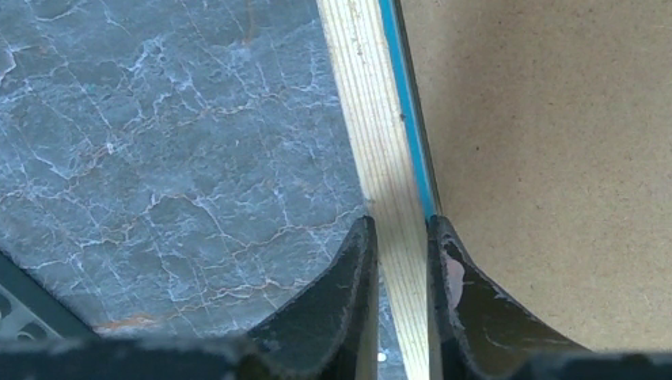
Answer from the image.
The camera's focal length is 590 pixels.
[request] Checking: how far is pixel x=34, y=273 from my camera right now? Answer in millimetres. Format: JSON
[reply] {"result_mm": 223}
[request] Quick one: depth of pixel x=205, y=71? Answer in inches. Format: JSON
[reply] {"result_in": 6.6}
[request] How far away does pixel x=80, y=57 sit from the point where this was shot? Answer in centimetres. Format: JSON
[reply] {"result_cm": 17.9}
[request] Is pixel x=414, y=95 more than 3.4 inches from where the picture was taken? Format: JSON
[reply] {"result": true}
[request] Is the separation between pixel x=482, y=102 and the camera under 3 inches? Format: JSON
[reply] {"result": false}
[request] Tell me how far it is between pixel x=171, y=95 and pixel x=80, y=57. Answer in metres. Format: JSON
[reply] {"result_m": 0.029}
